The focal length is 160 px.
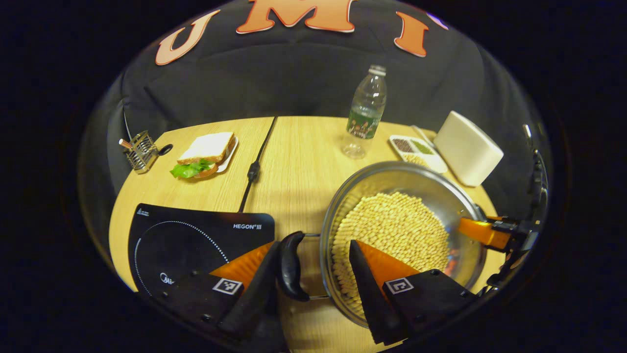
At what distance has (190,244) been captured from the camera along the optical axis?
129mm

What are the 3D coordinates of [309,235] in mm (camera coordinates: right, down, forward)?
(-5, 86, 201)

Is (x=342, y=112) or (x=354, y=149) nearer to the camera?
(x=354, y=149)

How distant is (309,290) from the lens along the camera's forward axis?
14.9 cm

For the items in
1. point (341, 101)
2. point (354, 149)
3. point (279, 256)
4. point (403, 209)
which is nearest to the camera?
point (279, 256)

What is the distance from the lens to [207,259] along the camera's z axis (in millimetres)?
122

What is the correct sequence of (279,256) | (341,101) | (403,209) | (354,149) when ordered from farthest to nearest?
(341,101) → (354,149) → (403,209) → (279,256)

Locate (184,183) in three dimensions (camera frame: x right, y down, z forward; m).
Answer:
(-0.273, 0.010, 0.247)

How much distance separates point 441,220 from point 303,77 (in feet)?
1.709

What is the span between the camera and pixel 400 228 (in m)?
0.203

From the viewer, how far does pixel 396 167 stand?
21.6 cm

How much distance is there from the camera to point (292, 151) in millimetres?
335

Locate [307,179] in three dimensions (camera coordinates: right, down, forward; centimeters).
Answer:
(-1.1, 0.0, 28.1)

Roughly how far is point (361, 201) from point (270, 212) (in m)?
0.137

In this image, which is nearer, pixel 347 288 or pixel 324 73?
pixel 347 288

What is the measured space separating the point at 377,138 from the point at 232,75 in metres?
0.506

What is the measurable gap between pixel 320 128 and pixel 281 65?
24.9 centimetres

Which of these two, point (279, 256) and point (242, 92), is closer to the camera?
point (279, 256)

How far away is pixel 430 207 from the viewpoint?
0.223 meters

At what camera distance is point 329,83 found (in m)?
0.377

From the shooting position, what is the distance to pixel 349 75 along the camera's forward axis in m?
0.346

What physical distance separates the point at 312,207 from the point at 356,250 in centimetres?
12.5

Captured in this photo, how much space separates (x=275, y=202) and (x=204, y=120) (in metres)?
0.514
